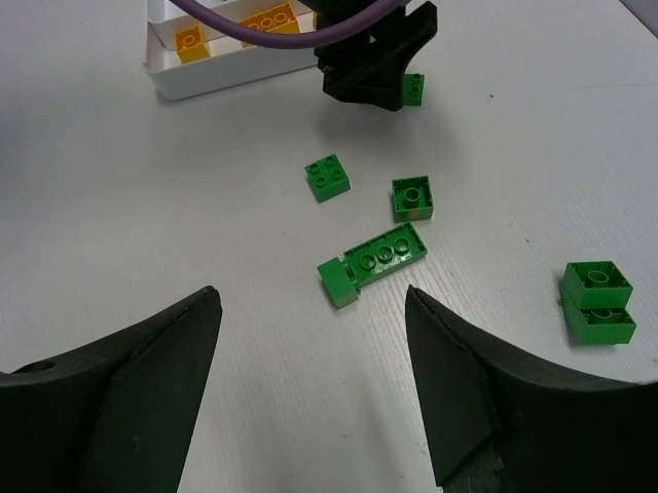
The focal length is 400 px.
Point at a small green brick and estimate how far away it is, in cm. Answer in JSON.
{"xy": [327, 177], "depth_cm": 36.6}
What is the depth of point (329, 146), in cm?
39.9
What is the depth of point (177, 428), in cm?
10.9
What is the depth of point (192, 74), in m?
0.422
